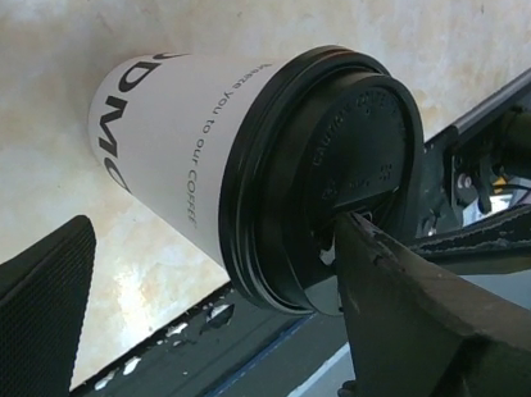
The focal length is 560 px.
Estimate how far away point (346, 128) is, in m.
0.161
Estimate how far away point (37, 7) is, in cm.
21.9
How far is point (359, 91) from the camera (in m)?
0.162
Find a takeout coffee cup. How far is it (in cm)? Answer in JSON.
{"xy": [255, 145], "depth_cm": 15.5}
